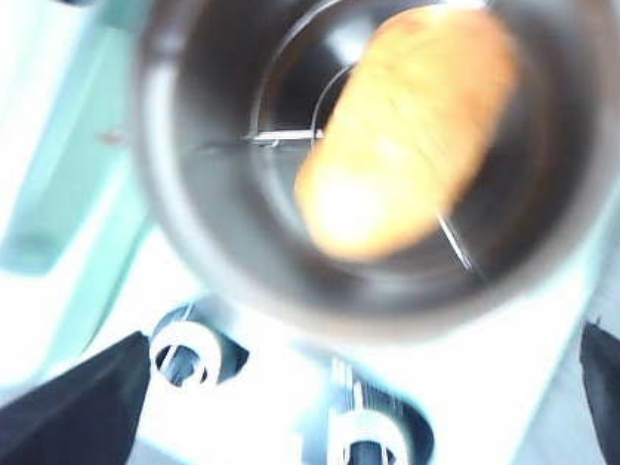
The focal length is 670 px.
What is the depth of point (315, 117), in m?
0.253
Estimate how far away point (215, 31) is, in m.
0.223
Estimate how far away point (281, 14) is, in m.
0.234
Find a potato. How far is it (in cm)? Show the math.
Pixel: (401, 151)
Endpoints: (341, 257), (476, 9)
Span in pixels = sqrt((476 - 341)^2 + (257 - 9)^2) = 282 px
Real span ≈ 9.2 cm
Distance = focal length * real span / span in pixels = 670 * 9.2 / 282 = 21.9 cm
